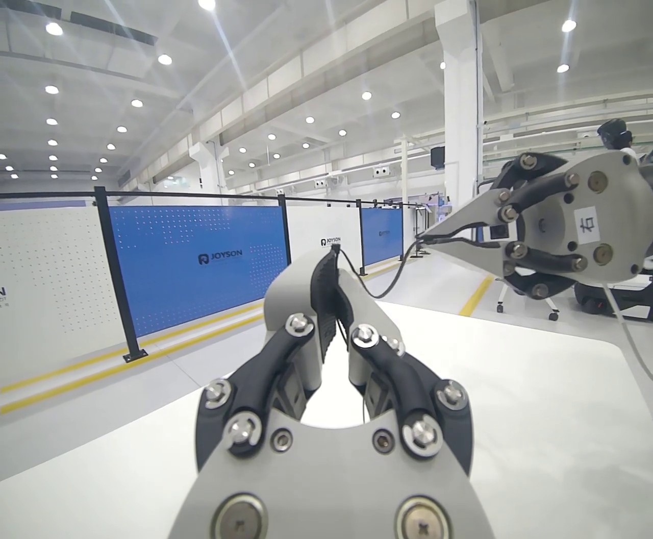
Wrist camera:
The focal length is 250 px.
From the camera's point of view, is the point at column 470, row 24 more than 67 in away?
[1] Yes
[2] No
[1]
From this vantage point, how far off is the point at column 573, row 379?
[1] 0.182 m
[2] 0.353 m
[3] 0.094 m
[2]
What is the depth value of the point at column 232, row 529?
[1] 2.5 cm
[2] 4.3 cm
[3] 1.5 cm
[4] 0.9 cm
[2]
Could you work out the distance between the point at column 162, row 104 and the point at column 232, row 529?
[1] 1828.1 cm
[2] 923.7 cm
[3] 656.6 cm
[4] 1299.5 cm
[3]
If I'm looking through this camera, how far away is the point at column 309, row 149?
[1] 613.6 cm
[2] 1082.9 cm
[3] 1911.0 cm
[1]
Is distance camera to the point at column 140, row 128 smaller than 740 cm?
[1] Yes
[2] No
[1]
